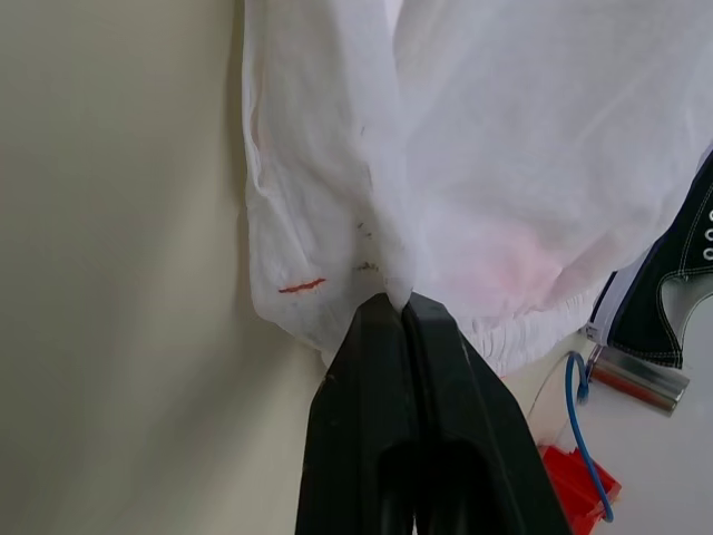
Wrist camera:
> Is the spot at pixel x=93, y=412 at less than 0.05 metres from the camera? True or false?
false
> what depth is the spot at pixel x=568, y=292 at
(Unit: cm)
about 16 centimetres
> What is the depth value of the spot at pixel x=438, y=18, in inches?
about 3 inches
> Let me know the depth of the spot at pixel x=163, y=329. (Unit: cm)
about 9 centimetres
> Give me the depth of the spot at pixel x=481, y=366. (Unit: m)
about 0.07 metres
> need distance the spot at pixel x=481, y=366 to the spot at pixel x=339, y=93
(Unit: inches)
about 2 inches
